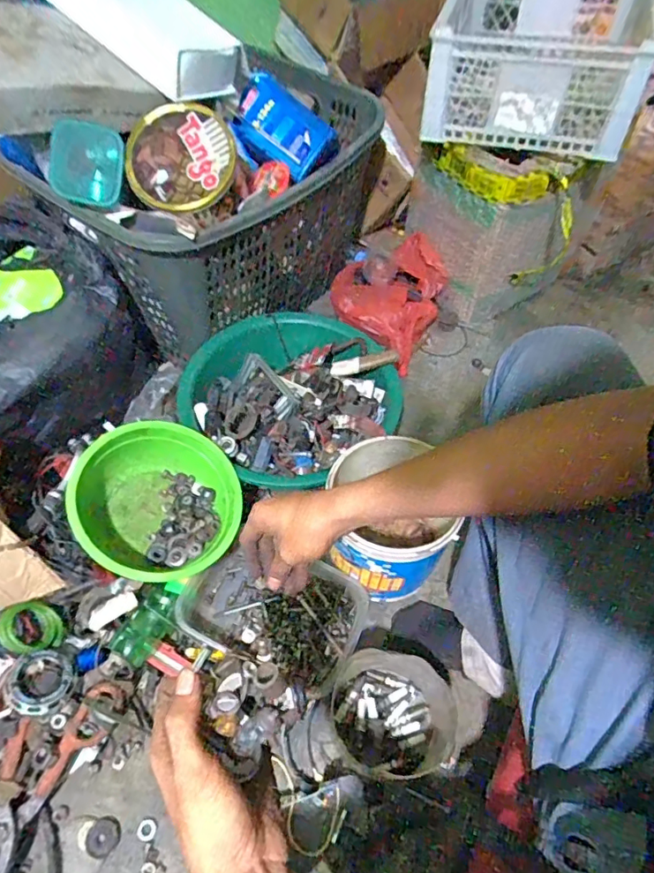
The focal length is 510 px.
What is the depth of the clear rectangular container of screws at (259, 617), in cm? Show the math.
Endpoints: (192, 578), (354, 651)
True size ≈ 25.3 cm
Apparent size = √((354 - 192)² + (651 - 578)²) = 178 px
Depth = focal length · true size / apparent size = 510 · 25.3 / 178 = 72.5 cm
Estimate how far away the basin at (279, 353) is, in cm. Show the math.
Endpoints: (176, 402), (404, 402)
True size ≈ 38.7 cm
Apparent size = 404 - 176 = 228 px
Depth = focal length · true size / apparent size = 510 · 38.7 / 228 = 86.6 cm
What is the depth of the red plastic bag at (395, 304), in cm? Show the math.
Endpoints: (426, 237), (346, 324)
True size ≈ 23.7 cm
Apparent size = √((426 - 346)² + (324 - 237)²) = 118 px
Depth = focal length · true size / apparent size = 510 · 23.7 / 118 = 102.4 cm
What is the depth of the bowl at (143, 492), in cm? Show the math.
Endpoints: (64, 501), (243, 501)
True size ≈ 25.9 cm
Apparent size = 243 - 64 = 179 px
Depth = focal length · true size / apparent size = 510 · 25.9 / 179 = 73.8 cm
